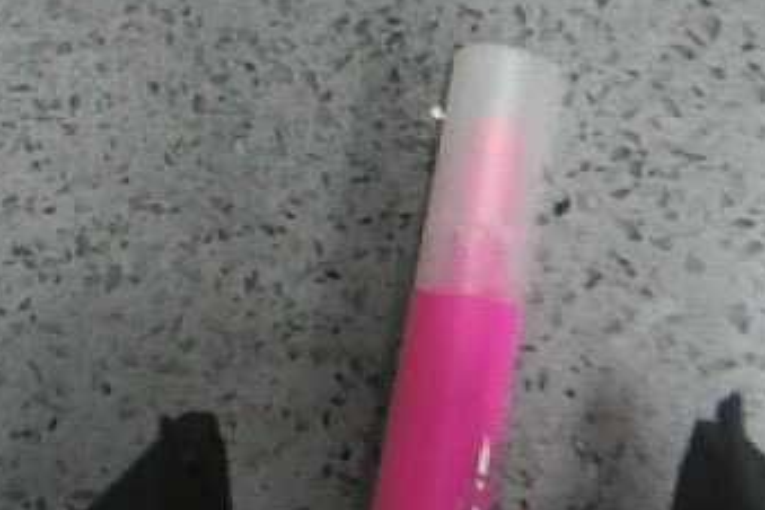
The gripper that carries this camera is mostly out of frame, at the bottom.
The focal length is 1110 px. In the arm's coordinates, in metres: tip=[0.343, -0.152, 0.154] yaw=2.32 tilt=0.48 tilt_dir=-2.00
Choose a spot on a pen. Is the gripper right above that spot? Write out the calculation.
Pen: pixel (459, 362)
Spot straight below the gripper: (491, 451)
Offset right in the picture ≈ -0.005 m
Offset up in the picture ≈ 0.011 m
Picture right, in the arm's axes = (cos(yaw), sin(yaw)) = (cos(2.32), sin(2.32)) = (-0.681, 0.732)
Picture up, in the arm's axes = (-sin(yaw), cos(yaw)) = (-0.732, -0.681)
Move = offset right × picture right + offset up × picture up = -0.005 × (-0.681, 0.732) + 0.011 × (-0.732, -0.681) = (-0.005, -0.011) m
New position = tip + move = (0.343, -0.152) + (-0.005, -0.011) = (0.338, -0.163) m
Distance to move = √((-0.005)² + (-0.011)²) = 0.012 m
Lined up (within 0.02 m)? 0.012 < 0.02, so yes
